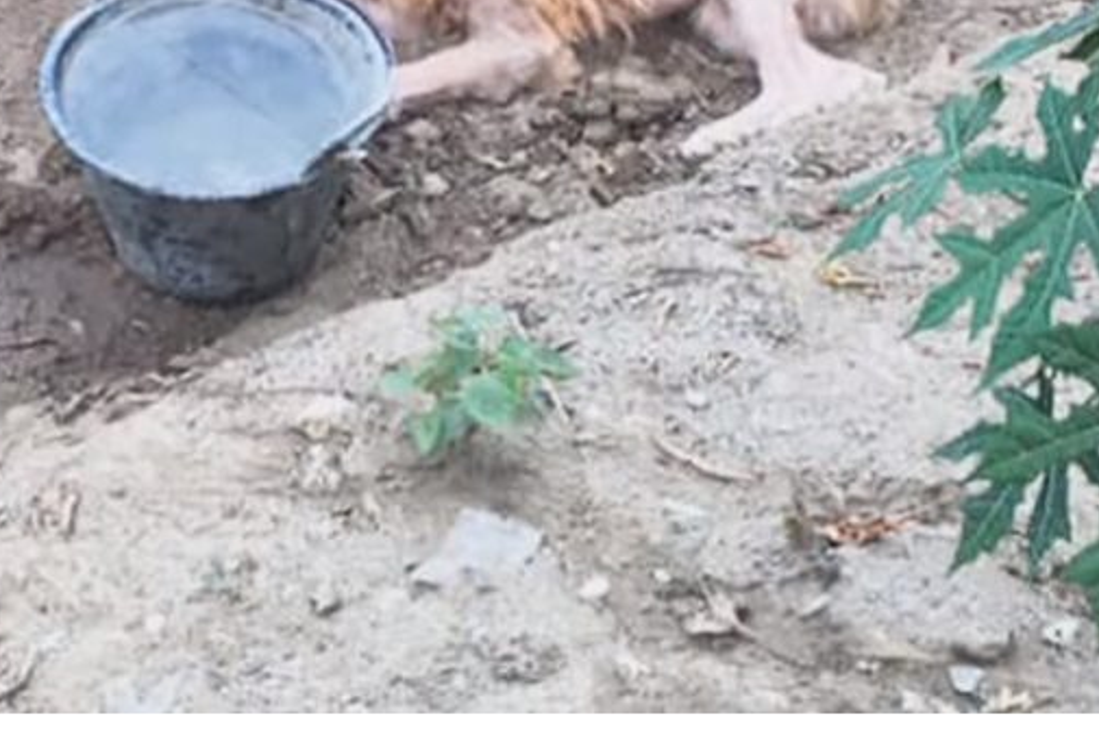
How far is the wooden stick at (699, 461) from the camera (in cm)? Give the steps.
Opposite edges: (649, 440), (747, 482)
Real span ≈ 11.9 cm
Apparent span = sqrt((747 - 649)^2 + (482 - 440)^2) = 107 px
Focal length ≈ 2840 px
Depth = focal length * real span / apparent span = 2840 * 11.9 / 107 = 315.9 cm
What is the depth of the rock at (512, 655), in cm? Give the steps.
Opposite edges: (474, 653), (563, 653)
Real span ≈ 8.8 cm
Apparent span = 563 - 474 = 89 px
Depth = focal length * real span / apparent span = 2840 * 8.8 / 89 = 280.8 cm
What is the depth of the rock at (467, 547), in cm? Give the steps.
Opposite edges: (409, 578), (541, 534)
Real span ≈ 14.7 cm
Apparent span = sqrt((541 - 409)^2 + (578 - 534)^2) = 139 px
Depth = focal length * real span / apparent span = 2840 * 14.7 / 139 = 300.3 cm
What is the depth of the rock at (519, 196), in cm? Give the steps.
Opposite edges: (486, 195), (544, 195)
Real span ≈ 9.1 cm
Apparent span = 544 - 486 = 58 px
Depth = focal length * real span / apparent span = 2840 * 9.1 / 58 = 445.6 cm
